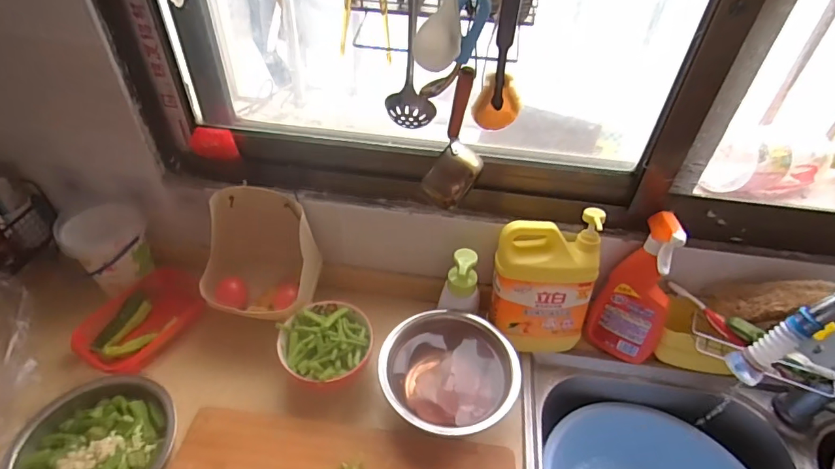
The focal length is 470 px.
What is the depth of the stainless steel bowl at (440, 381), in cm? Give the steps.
Edge pixels: (377, 373), (521, 373)
Physical size ≈ 20.2 cm
Size in pixels = 521 - 377 = 144 px
Depth = focal length × physical size / size in pixels = 470 × 20.2 / 144 = 65.9 cm
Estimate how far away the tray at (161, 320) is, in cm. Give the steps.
Edge pixels: (88, 365), (189, 274)
Physical size ≈ 21.4 cm
Size in pixels = √((189 - 88)² + (365 - 274)²) = 136 px
Depth = focal length × physical size / size in pixels = 470 × 21.4 / 136 = 74.0 cm
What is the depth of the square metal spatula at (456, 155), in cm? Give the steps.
Edge pixels: (474, 69), (430, 199)
Physical size ≈ 16.6 cm
Size in pixels = √((474 - 430)² + (199 - 69)²) = 137 px
Depth = focal length × physical size / size in pixels = 470 × 16.6 / 137 = 56.9 cm
